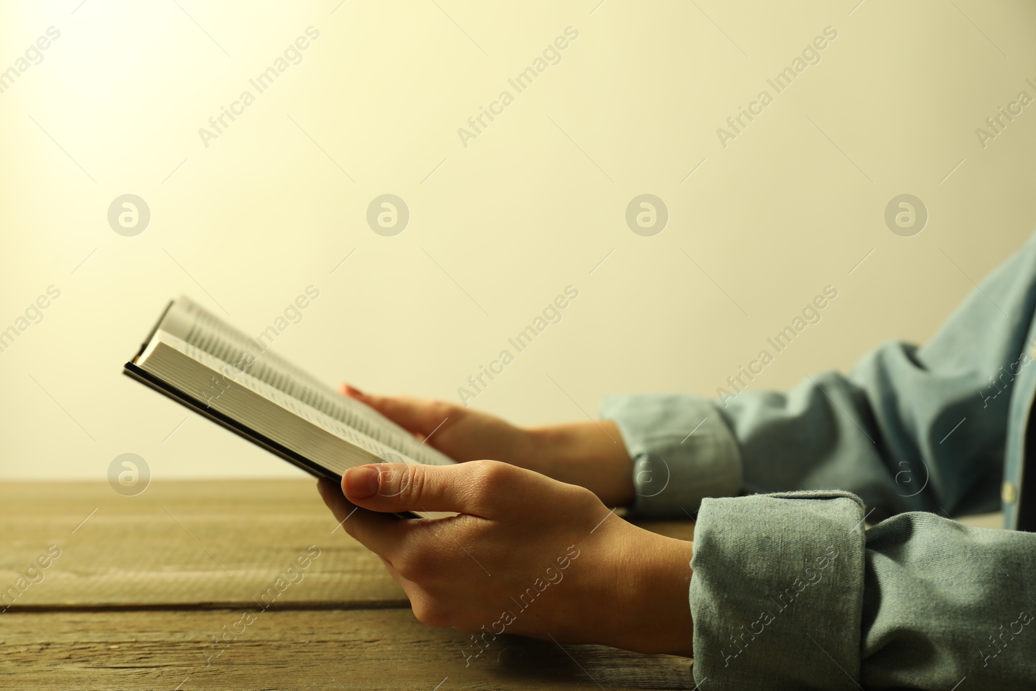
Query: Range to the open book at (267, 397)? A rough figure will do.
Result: around 17 inches
